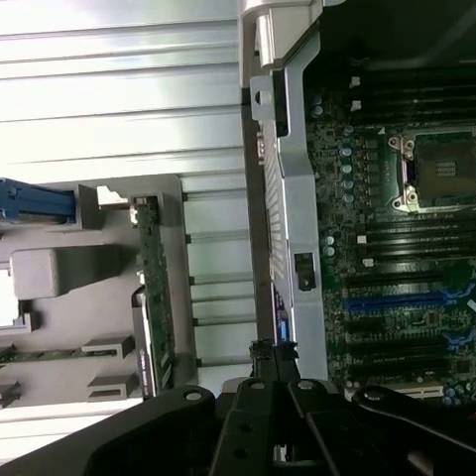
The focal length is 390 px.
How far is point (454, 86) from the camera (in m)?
0.348
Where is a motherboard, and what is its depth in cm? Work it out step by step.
Location: (441, 164)
Endpoints: (437, 69), (437, 399)
Size in pixels = 399 - 69 = 330 px
Actual size ≈ 29.5 cm
Distance from the camera = focal length × actual size / size in pixels = 390 × 29.5 / 330 = 34.9 cm
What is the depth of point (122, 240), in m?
0.363
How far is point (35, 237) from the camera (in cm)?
36.1
